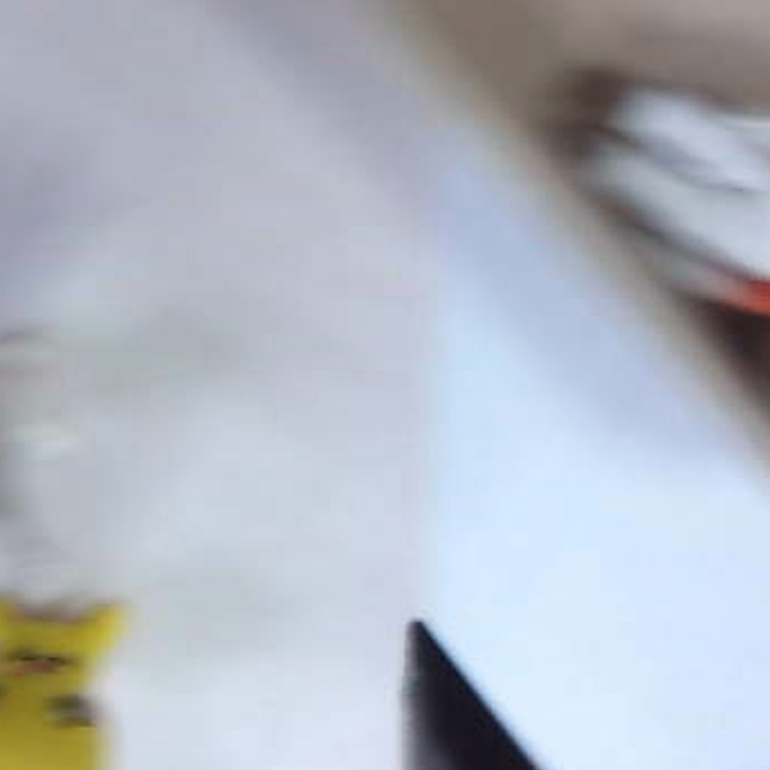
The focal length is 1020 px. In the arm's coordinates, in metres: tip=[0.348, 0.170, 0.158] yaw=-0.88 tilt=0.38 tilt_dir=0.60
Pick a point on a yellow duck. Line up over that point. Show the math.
Yellow duck: pixel (19, 726)
Going straight down, the gripper lands at: (197, 321)
Error right in the image ≈ -0.030 m
Error up in the image ≈ -0.065 m
Image right, in the arm's axes = (cos(yaw), sin(yaw)) = (cos(-0.88), sin(-0.88)) = (0.637, -0.771)
Image up, in the arm's axes = (-sin(yaw), cos(yaw)) = (0.771, 0.637)
Move = error right × image right + error up × image up = -0.030 × (0.637, -0.771) + (-0.065) × (0.771, 0.637) = (-0.069, -0.018) m
Target = tip + move = (0.348, 0.170) + (-0.069, -0.018) = (0.279, 0.152) m
Length of the move = √((-0.069)² + (-0.018)²) = 0.071 m
Lined up to begin with (within 0.02 m)? 0.071 ≥ 0.02, so no
